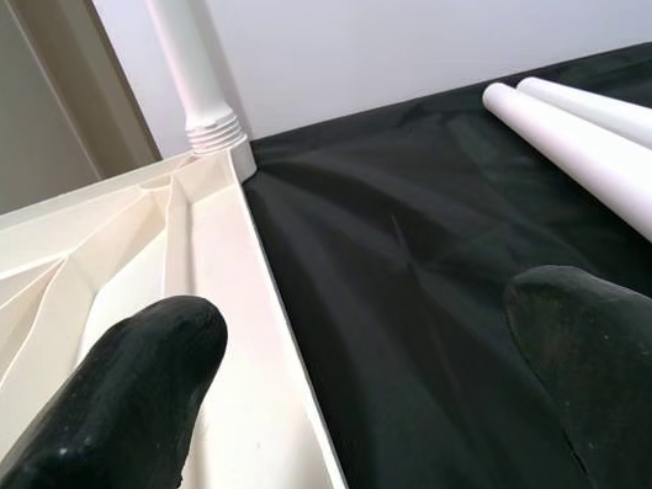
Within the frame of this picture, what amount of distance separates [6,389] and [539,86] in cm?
48.6

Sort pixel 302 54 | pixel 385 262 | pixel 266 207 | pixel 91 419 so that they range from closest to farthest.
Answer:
pixel 91 419
pixel 385 262
pixel 266 207
pixel 302 54

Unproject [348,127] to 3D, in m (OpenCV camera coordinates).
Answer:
(0.027, -0.141, 0.607)

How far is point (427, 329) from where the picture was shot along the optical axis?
24.0 centimetres

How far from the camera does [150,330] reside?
0.079 meters

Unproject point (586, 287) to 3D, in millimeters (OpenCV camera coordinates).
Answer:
(42, 7, 80)

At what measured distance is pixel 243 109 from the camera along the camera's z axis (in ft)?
2.008

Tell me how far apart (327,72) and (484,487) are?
20.87 inches

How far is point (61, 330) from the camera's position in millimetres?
280

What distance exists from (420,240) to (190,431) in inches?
10.27

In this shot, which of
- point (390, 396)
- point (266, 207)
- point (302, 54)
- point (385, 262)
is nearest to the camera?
point (390, 396)

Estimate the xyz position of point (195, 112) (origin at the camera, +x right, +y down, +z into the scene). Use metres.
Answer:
(-0.128, -0.129, 0.491)

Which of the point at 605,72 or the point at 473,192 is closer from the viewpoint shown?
the point at 473,192

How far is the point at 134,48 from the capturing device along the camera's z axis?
1.554 feet

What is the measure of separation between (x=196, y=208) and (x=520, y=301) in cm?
38.3

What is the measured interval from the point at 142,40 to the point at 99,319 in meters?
0.291

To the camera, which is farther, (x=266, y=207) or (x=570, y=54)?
(x=570, y=54)

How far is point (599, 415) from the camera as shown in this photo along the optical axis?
7.3 cm

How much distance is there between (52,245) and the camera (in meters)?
0.387

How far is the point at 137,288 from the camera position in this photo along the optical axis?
333 millimetres

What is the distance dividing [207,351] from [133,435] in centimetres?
2.6

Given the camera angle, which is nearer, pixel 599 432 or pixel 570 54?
pixel 599 432

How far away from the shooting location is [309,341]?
9.88 inches
